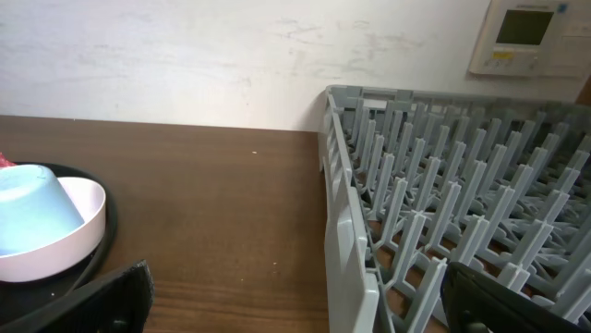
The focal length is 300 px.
Of two statements, 'the white bowl near column 25, row 266 is left of the centre' and 'the white bowl near column 25, row 266 is right of the centre', which is false, the first or the second? the second
Which answer, right or left, is the mistaken side of the gripper where the light-blue cup sits in the camera view? right
